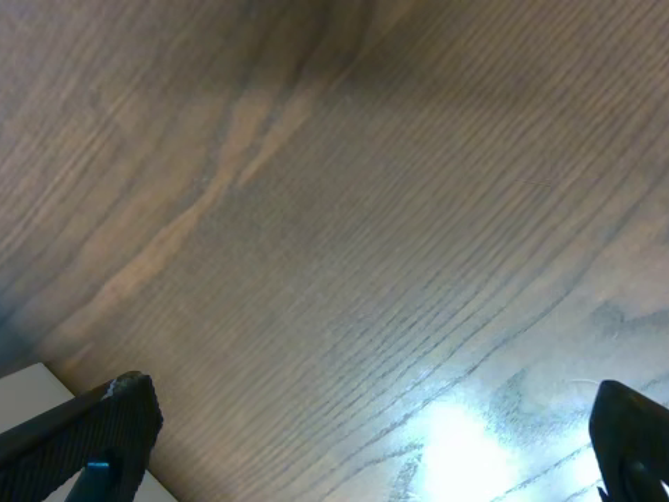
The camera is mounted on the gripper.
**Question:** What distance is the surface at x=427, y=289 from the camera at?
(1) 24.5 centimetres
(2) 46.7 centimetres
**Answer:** (1)

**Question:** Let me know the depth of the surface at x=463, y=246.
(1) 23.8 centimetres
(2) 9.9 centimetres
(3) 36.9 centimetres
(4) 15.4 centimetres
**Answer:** (1)

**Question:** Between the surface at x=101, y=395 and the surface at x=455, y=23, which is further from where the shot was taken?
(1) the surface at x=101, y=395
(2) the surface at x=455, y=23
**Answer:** (2)

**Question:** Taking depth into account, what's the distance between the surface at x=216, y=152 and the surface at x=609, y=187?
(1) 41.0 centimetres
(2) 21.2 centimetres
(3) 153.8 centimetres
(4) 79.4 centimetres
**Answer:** (2)

